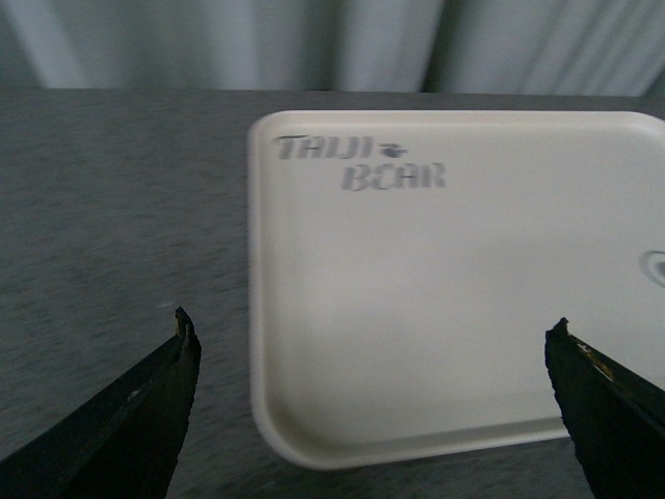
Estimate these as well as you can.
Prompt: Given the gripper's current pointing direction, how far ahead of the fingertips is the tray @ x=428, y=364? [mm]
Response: That'd be 86mm.

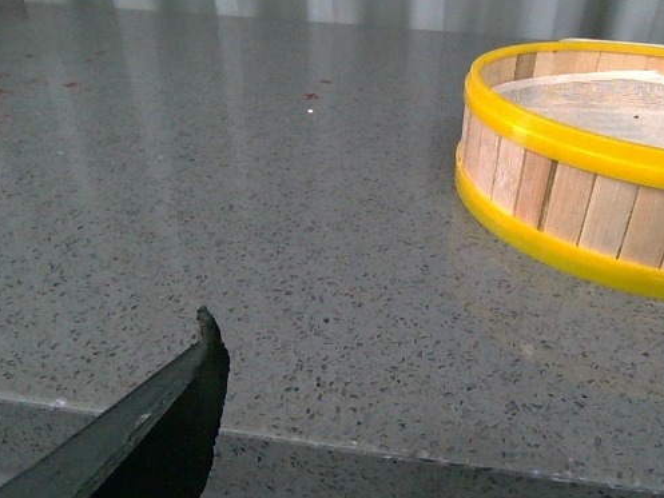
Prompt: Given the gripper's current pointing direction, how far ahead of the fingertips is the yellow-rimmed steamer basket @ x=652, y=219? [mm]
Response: That'd be 118mm.

